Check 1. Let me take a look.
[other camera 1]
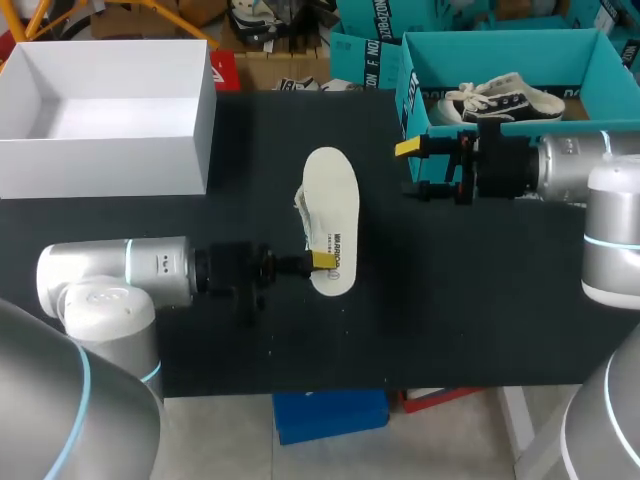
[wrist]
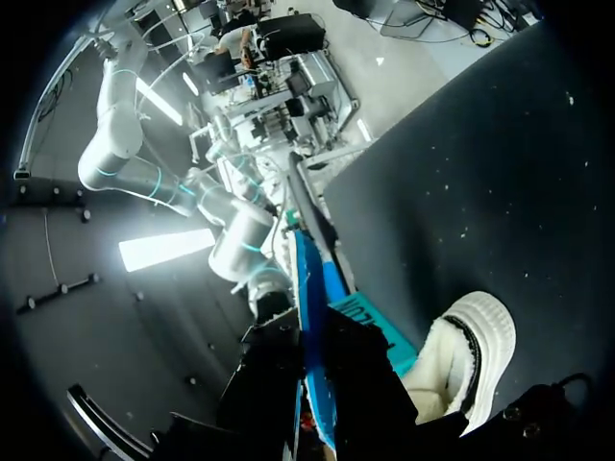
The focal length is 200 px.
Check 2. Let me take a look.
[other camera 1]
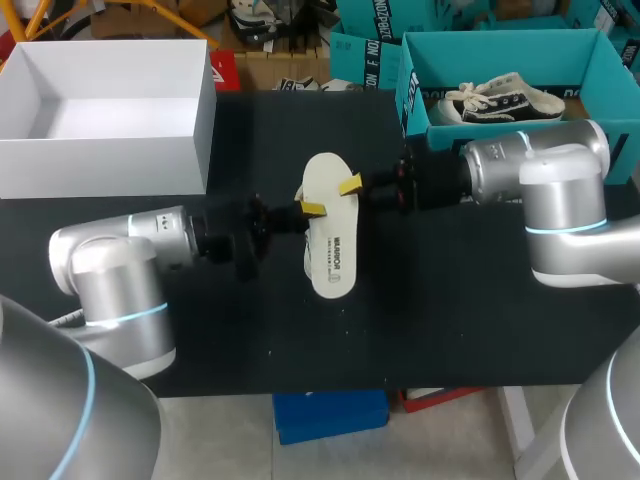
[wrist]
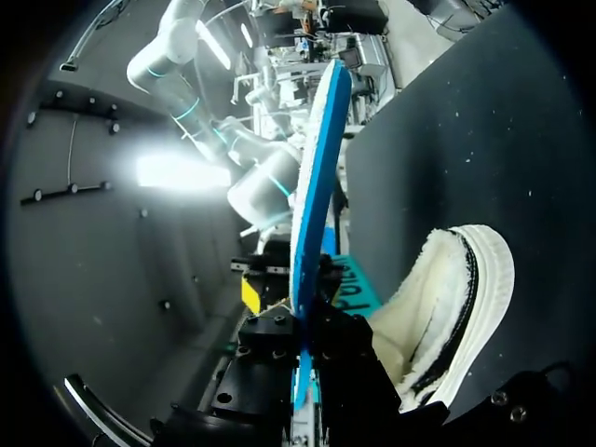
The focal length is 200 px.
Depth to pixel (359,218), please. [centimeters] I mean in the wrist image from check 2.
53.1 cm from the camera.
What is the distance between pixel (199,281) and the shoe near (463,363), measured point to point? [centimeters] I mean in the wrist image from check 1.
427.9 cm or so.
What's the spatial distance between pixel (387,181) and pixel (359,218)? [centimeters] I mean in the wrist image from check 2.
It comes to 23.2 cm.
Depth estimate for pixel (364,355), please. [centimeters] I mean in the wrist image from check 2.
About 6.5 cm.
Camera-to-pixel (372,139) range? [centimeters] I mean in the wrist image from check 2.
I'd say 34.8 cm.
